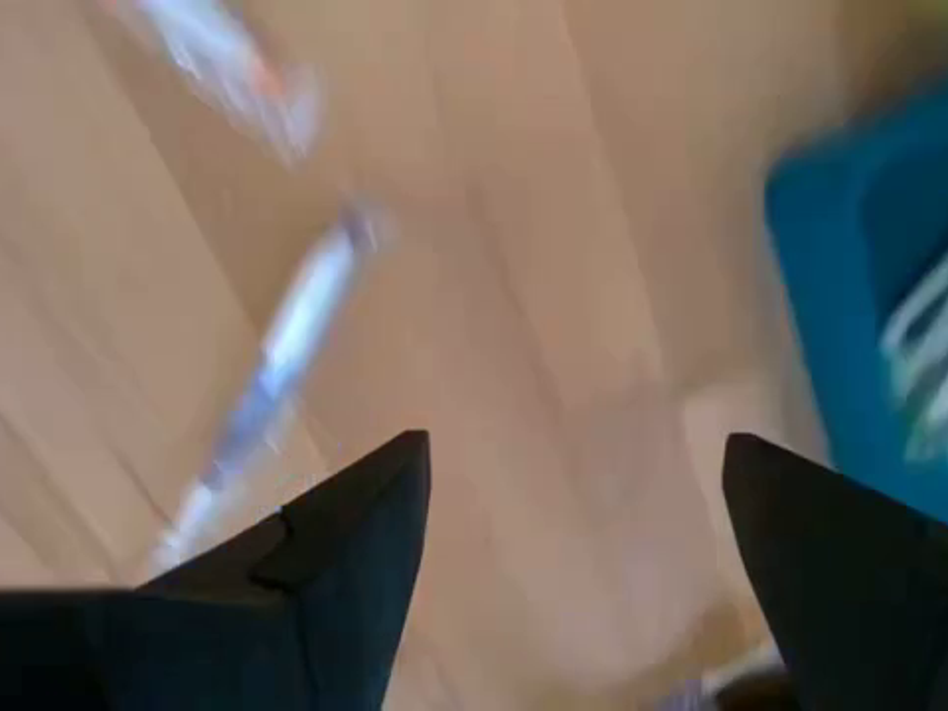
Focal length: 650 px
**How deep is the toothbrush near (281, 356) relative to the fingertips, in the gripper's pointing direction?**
11.8 centimeters more.

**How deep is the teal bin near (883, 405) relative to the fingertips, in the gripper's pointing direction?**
9.9 centimeters more.

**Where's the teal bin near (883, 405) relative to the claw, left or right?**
It's right for the teal bin near (883, 405).

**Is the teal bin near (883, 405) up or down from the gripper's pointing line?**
For pointing at the teal bin near (883, 405), the required vertical shift in the gripper frame is down.

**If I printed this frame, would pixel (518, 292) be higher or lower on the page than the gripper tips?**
Pixel (518, 292) is higher in the frame.

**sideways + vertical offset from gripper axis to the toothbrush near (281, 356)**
Go 9.8 centimeters to the left and 2.6 centimeters down.

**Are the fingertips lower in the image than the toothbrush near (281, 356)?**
Yes.

